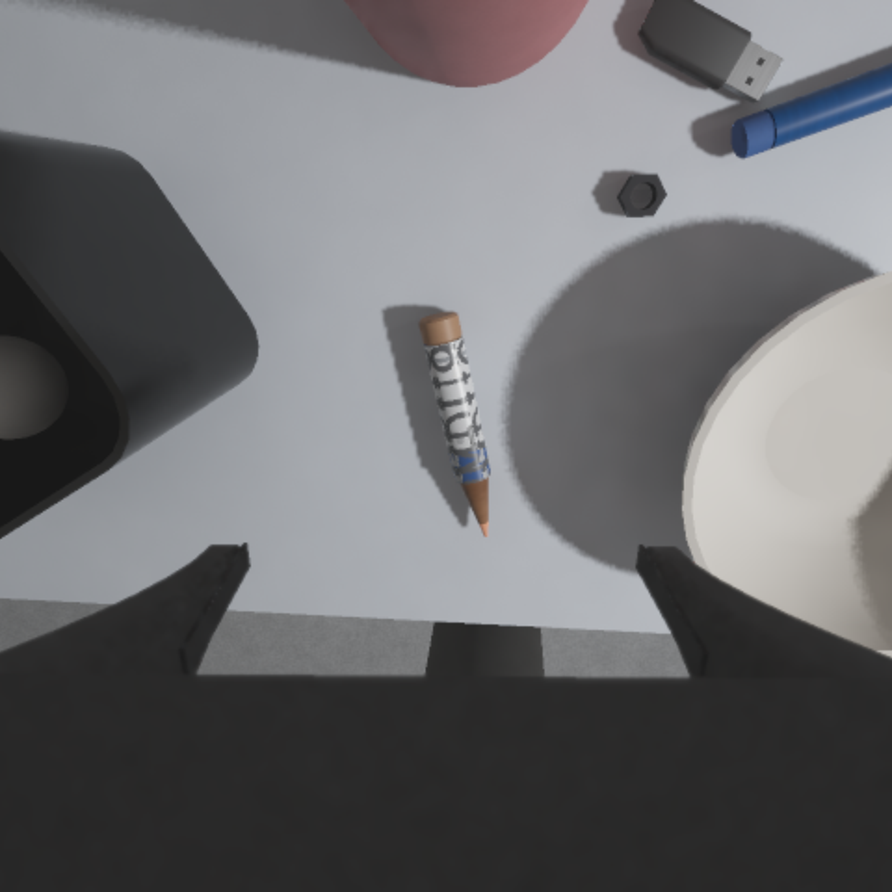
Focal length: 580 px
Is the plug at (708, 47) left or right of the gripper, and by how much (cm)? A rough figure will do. Right by 8 centimeters
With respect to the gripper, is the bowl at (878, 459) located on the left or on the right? Right
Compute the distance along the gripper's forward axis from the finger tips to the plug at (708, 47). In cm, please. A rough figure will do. Roughly 12 centimeters
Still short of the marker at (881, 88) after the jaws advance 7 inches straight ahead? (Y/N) N
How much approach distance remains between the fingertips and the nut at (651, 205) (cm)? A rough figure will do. Roughly 12 centimeters
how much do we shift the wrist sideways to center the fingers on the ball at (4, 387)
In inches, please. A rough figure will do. Left by 6 inches
